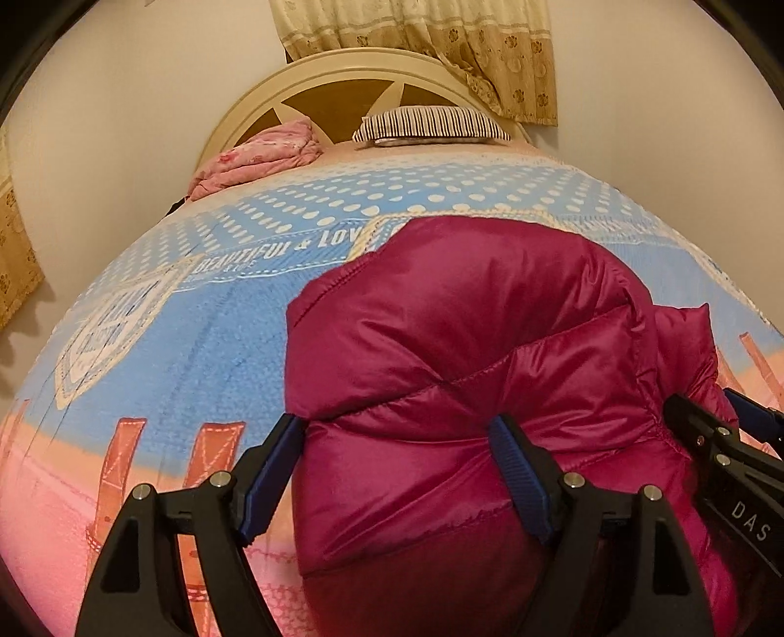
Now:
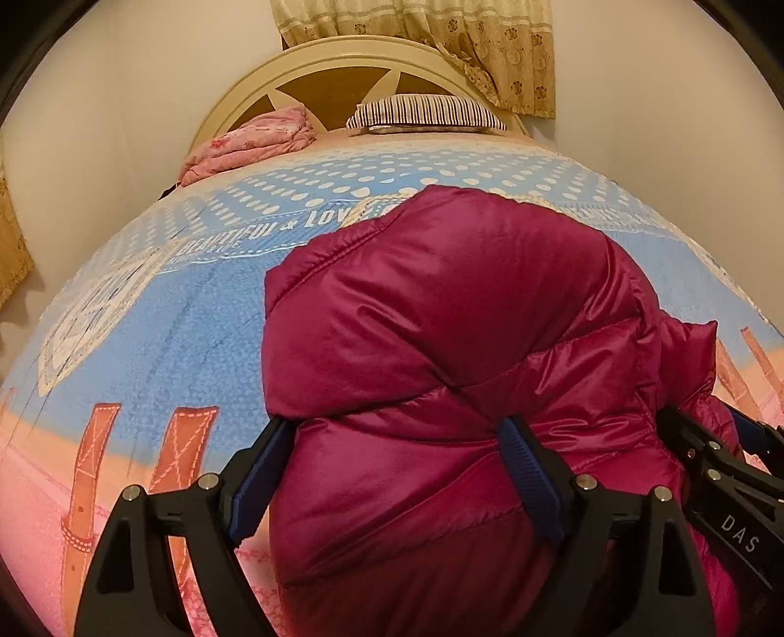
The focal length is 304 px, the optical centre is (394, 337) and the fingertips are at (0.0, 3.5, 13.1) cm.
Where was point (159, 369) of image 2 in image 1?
[183, 386]
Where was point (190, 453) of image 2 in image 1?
[220, 465]
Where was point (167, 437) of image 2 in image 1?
[196, 451]
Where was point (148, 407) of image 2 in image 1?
[175, 422]
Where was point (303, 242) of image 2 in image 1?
[317, 263]
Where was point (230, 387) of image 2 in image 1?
[256, 403]
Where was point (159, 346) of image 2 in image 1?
[183, 364]
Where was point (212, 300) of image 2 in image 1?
[232, 319]
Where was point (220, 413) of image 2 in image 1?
[247, 428]
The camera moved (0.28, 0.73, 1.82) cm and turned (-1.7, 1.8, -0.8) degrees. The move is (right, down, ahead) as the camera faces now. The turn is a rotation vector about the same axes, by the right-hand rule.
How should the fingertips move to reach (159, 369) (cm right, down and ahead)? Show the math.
Match in image 1: (183, 386)
Lens distortion: too large to triangulate
Depth ~ 19.9 cm
Right of the camera ~ -19.9 cm
Down from the camera ~ 2.7 cm
Offset = (right, down, depth) - fingertips = (-19.9, 2.7, 19.9) - (0.0, 3.5, 13.1) = (-19.9, -0.8, 6.8) cm
Would closing now pinch that exact spot? no
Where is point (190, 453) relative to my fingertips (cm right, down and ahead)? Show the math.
Match in image 1: (220, 465)
Lens distortion: too large to triangulate
Depth ~ 14.4 cm
Right of the camera ~ -12.4 cm
Down from the camera ~ 7.0 cm
Offset = (right, down, depth) - fingertips = (-12.4, 7.0, 14.4) - (0.0, 3.5, 13.1) = (-12.4, 3.5, 1.3) cm
Would closing now pinch that exact spot? no
